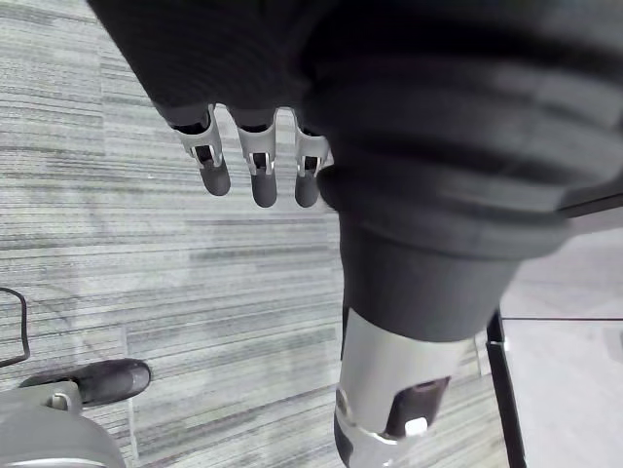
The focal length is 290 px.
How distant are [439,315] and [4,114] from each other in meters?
0.75

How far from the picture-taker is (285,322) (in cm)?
65.0

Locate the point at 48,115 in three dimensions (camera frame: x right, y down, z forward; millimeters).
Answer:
(-485, -228, 524)

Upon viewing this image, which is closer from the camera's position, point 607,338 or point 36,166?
point 36,166

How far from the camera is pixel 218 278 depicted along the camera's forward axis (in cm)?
60.4

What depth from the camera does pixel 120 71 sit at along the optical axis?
1.902 feet

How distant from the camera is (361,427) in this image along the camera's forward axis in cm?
8.2

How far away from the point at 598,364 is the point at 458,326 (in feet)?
3.21

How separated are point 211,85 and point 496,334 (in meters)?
1.08

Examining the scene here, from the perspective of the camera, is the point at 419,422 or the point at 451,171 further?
the point at 419,422

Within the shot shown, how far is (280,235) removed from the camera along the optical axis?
0.68 metres

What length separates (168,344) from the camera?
553 mm

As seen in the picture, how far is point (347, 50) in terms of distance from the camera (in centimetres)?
4.9

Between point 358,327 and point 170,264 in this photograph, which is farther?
point 170,264

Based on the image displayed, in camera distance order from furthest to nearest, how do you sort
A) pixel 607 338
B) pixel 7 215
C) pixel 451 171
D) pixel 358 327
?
pixel 607 338 > pixel 7 215 > pixel 358 327 > pixel 451 171

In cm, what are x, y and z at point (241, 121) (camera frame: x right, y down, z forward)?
(-3.2, -5.0, 12.2)

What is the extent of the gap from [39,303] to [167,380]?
0.25 m

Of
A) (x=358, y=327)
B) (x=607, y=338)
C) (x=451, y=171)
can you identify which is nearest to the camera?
(x=451, y=171)

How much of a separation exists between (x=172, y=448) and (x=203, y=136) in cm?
62.2

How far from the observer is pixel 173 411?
0.54m

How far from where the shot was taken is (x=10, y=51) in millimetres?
510

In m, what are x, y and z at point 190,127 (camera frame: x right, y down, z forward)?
(-0.052, -0.047, 0.120)

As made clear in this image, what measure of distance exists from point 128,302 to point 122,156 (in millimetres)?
275
